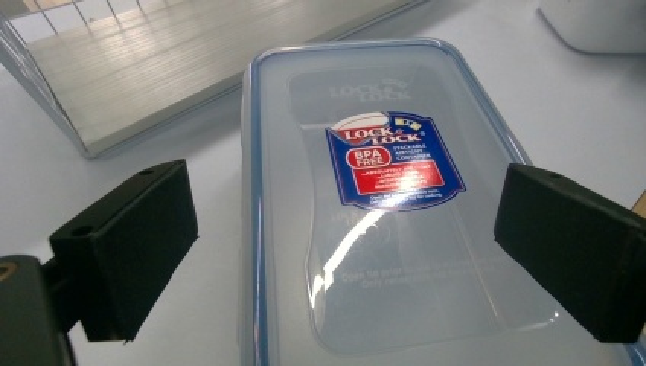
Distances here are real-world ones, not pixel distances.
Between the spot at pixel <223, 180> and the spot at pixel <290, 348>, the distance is 13.9 cm.
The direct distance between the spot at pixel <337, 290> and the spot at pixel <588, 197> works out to 7.5 cm.
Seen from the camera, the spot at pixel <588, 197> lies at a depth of 7.2 cm.
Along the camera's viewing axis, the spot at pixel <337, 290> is 11.3 cm out.
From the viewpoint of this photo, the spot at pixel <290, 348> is 10.3 cm away.
